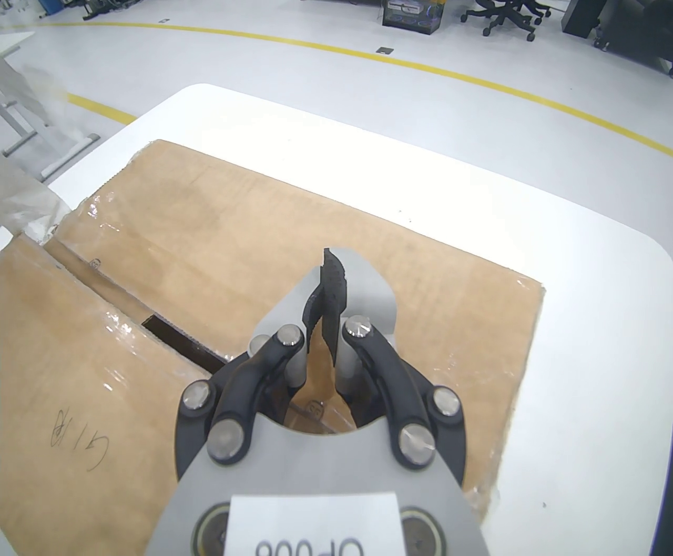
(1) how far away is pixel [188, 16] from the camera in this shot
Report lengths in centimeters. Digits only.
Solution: 266.2
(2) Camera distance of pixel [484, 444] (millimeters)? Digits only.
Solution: 99
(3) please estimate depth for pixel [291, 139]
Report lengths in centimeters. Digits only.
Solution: 47.0
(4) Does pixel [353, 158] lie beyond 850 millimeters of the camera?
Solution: no
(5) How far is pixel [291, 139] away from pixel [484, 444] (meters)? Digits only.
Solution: 0.505
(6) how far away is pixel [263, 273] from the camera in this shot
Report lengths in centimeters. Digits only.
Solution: 14.4
